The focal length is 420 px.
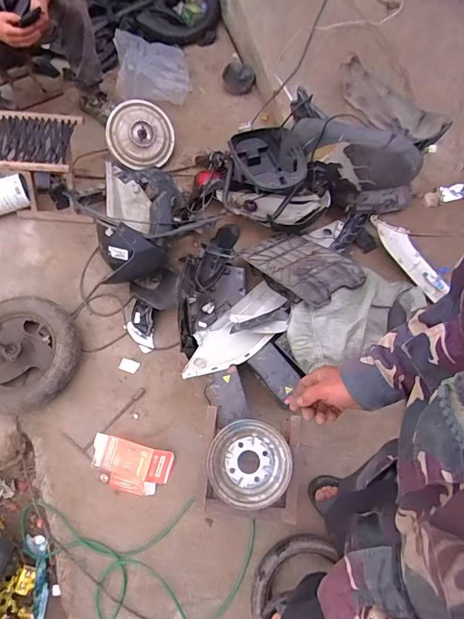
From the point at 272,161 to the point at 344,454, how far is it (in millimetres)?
1165

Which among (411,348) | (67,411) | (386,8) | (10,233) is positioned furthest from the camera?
(386,8)

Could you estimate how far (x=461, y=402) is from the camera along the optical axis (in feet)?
0.683

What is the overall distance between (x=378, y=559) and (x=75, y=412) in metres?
1.153

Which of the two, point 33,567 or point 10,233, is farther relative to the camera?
point 10,233

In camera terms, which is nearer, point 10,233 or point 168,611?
point 168,611

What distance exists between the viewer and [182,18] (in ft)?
7.150

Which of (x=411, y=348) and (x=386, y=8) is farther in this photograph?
(x=386, y=8)

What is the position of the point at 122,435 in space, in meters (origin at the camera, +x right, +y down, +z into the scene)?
(-0.365, 0.418, 1.375)

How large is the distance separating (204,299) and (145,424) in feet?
1.541

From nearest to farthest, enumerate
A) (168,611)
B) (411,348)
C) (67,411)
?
(411,348) < (168,611) < (67,411)

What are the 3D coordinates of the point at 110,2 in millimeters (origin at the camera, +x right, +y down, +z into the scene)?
(-638, -1616, 2204)

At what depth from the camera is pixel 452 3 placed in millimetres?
1910

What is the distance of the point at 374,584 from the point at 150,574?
1000 mm

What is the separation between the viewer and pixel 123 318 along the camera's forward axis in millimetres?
1477

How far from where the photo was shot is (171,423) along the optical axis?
138.6 centimetres

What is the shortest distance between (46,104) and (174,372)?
1.517m

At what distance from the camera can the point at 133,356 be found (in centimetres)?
144.2

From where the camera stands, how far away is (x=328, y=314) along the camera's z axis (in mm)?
1223

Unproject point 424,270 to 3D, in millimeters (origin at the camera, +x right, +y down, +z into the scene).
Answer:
(697, -140, 1503)

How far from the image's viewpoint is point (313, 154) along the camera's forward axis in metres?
1.472

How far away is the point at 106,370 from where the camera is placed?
1.430 m

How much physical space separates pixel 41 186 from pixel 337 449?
5.056ft
